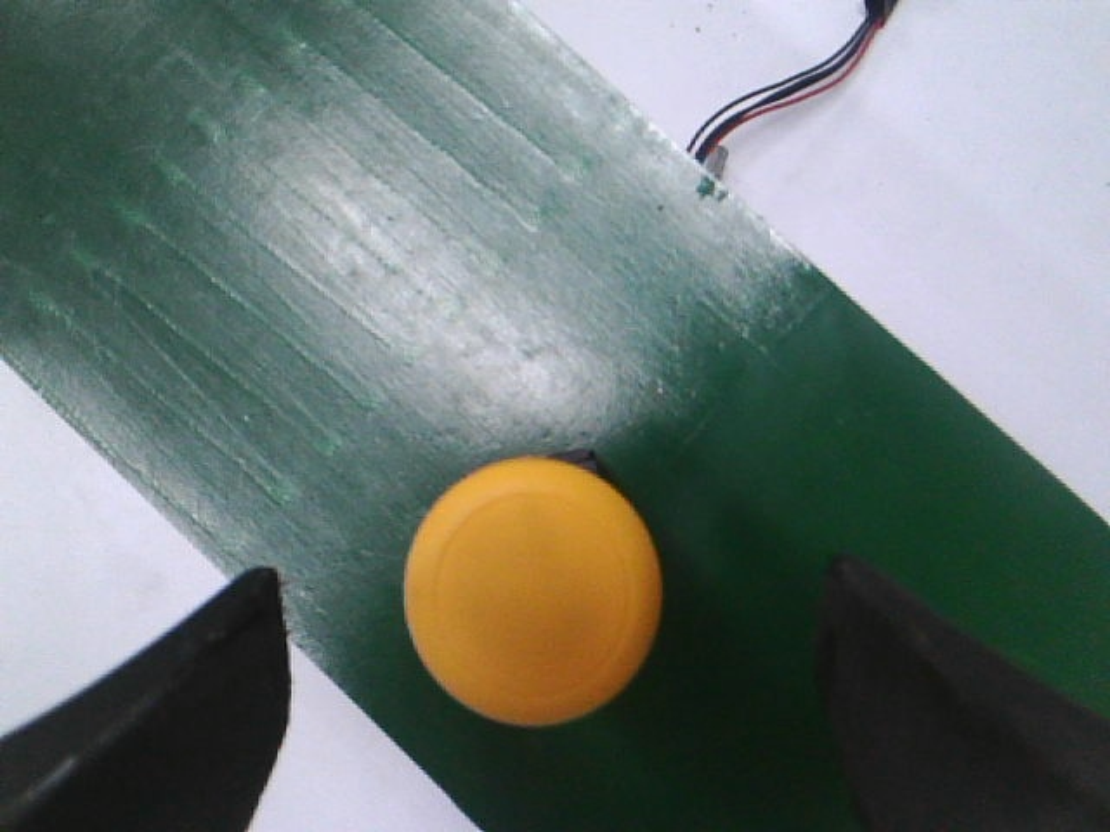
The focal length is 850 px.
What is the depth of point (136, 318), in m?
0.202
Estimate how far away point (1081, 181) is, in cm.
27.0
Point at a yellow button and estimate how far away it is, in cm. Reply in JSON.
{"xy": [533, 588], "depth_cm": 12.0}
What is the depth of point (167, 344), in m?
0.202
